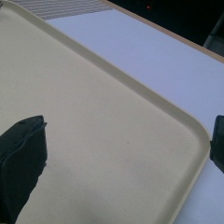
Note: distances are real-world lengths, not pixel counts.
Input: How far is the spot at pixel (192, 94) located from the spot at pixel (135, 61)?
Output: 95 millimeters.
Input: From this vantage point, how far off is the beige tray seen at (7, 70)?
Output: 217 millimeters.
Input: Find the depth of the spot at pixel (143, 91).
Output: 238 millimeters.
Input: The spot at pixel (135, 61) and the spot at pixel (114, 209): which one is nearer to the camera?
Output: The spot at pixel (114, 209).
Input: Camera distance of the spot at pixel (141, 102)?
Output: 233 millimeters.
